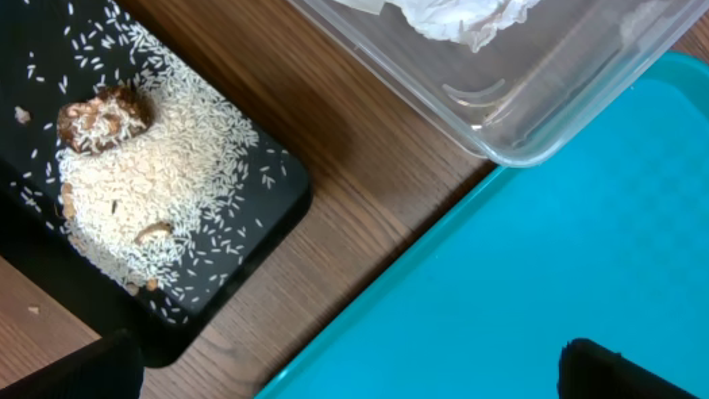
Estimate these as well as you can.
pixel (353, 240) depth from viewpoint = 12.5 in
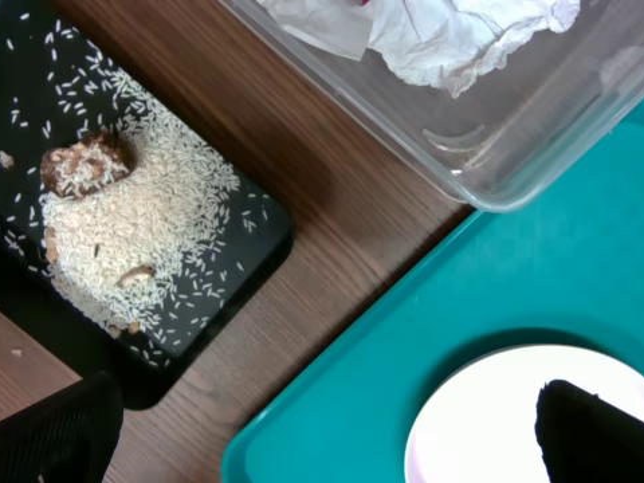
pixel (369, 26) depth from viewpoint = 9.2 in
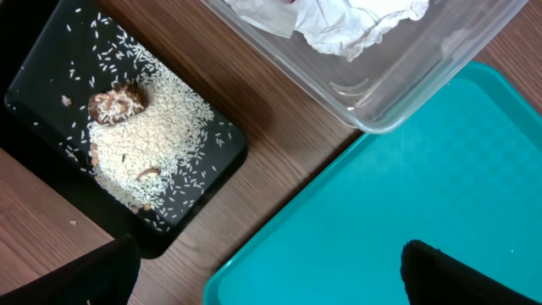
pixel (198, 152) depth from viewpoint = 12.3 in
